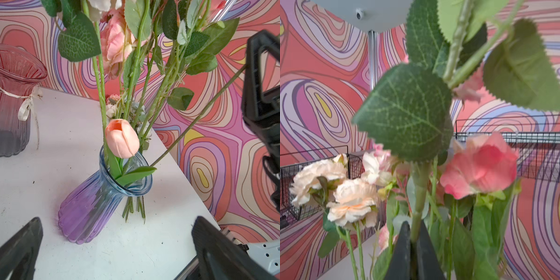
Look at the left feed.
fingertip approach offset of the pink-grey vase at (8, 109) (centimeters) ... 24
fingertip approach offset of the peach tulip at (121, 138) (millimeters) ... 82
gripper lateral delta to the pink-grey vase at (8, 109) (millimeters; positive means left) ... 211
